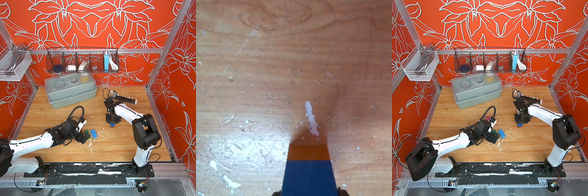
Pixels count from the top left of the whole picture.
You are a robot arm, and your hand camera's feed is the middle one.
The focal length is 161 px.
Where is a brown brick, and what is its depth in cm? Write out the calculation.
Pixel: (308, 152)
Edges: (288, 152), (328, 152)
Span in pixels = 328 − 288 = 40 px
Real span ≈ 3.1 cm
Depth = focal length × real span / span in pixels = 161 × 3.1 / 40 = 12.5 cm
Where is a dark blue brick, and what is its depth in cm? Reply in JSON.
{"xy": [309, 182], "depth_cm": 9.6}
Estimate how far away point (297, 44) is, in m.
0.11
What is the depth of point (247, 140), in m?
0.13
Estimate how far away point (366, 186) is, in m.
0.14
